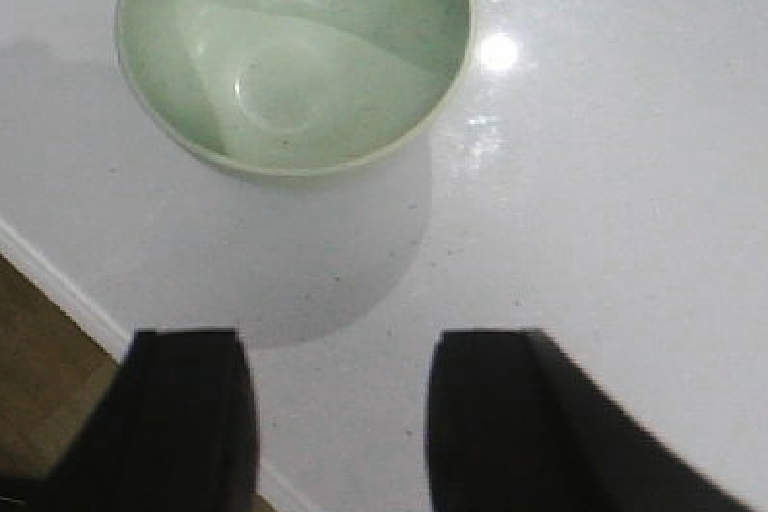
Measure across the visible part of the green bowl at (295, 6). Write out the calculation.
True size ≈ 13.0 cm
Opposite edges: (119, 26), (470, 26)
Size in the image = 470 - 119 = 351 px
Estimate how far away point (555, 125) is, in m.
0.40
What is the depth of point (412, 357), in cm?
36.1
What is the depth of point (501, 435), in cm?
9.3
